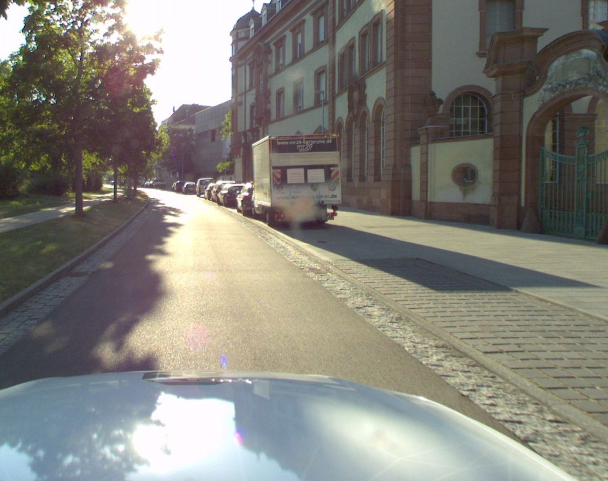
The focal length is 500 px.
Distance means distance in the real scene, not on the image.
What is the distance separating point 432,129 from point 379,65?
17.9ft

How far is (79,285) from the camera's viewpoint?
7.44 m

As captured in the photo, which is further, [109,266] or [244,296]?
[109,266]

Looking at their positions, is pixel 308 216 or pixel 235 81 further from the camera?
pixel 235 81

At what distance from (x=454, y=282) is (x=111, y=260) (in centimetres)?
624

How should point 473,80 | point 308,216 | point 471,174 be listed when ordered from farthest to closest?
point 473,80 → point 471,174 → point 308,216

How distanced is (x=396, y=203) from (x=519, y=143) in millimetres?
6142

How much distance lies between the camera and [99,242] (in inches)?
474

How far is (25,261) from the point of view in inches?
330

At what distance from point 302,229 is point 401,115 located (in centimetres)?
815

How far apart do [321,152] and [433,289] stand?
968cm

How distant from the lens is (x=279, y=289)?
24.9 feet

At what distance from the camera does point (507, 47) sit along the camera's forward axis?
55.7 feet

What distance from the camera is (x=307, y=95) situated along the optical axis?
37042mm

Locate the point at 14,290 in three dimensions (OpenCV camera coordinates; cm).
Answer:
(-409, 75, 645)

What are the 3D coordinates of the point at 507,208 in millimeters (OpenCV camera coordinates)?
(5922, -1074, 17384)

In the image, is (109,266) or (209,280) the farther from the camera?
(109,266)

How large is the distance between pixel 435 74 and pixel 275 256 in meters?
14.6

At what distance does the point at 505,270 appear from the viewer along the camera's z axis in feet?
30.8

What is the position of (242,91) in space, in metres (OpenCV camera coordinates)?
(-6.77, -15.78, 52.56)

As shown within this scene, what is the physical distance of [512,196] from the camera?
56.8 ft

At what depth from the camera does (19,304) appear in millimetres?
5990

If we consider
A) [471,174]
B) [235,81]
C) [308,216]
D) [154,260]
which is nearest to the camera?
[154,260]
